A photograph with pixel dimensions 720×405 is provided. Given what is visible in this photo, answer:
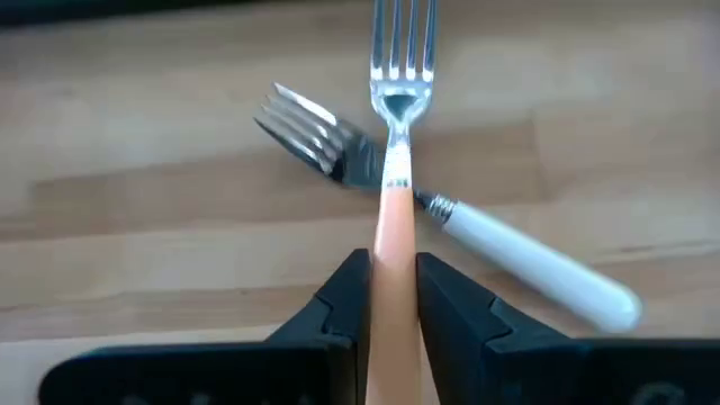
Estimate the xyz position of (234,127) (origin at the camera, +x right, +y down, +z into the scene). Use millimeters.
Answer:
(-61, -34, 167)

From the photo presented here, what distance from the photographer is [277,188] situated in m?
0.16

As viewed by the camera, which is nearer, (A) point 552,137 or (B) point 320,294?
(B) point 320,294

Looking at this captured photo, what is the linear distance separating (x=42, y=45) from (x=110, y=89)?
0.134ft

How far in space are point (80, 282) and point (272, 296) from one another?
0.09 metres

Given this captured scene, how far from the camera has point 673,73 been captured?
0.520 feet

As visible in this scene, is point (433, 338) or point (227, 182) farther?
point (227, 182)

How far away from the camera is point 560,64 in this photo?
16.1 cm

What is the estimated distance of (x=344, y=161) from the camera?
16.2cm

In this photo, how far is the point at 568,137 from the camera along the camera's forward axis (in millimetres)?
159

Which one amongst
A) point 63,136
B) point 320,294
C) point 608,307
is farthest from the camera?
point 63,136

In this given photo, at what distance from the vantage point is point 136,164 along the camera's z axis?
0.17 metres

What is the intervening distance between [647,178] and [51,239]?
0.27 metres

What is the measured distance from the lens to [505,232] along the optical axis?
0.507 ft

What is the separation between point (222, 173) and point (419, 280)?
0.370 ft

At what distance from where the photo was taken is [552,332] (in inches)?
2.45

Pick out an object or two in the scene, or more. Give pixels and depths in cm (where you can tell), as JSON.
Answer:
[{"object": "white-handled fork", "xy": [484, 230], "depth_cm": 15.5}, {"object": "orange-handled fork", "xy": [393, 169]}]

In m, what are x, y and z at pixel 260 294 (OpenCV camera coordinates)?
(-0.047, 0.041, 0.162)
